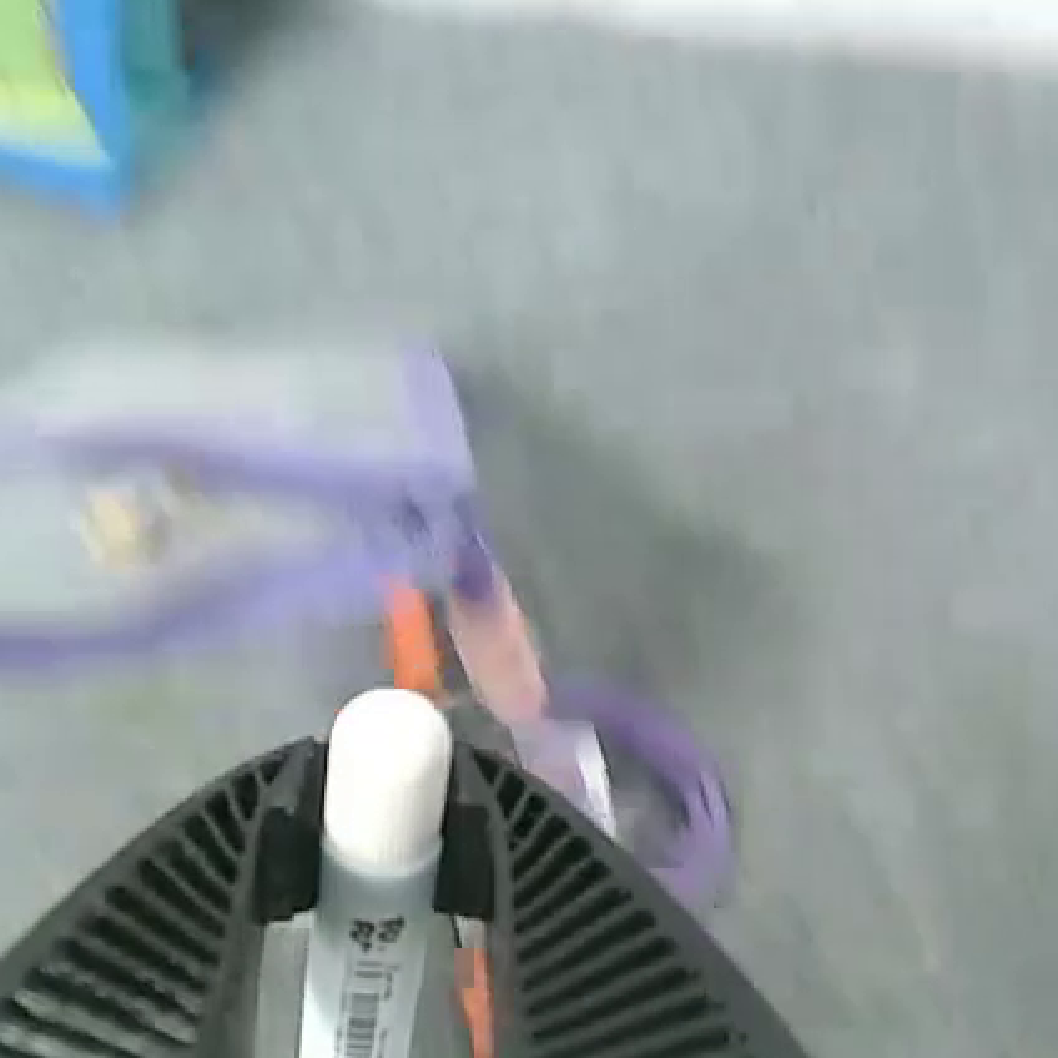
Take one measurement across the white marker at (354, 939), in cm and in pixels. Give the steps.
True size ~ 1.3 cm
Edge pixels: (310, 934), (424, 947)
Size in the image = sqrt((424 - 310)**2 + (947 - 934)**2) = 115 px
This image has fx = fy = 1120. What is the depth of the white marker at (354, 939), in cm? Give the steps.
Distance from the camera = focal length * true size / size in the image = 1120 * 1.3 / 115 = 12.7 cm
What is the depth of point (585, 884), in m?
0.109
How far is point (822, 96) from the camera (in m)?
0.412
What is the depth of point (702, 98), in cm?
42.6
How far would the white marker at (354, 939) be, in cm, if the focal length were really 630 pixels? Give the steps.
Distance from the camera = focal length * true size / size in the image = 630 * 1.3 / 115 = 7.1 cm
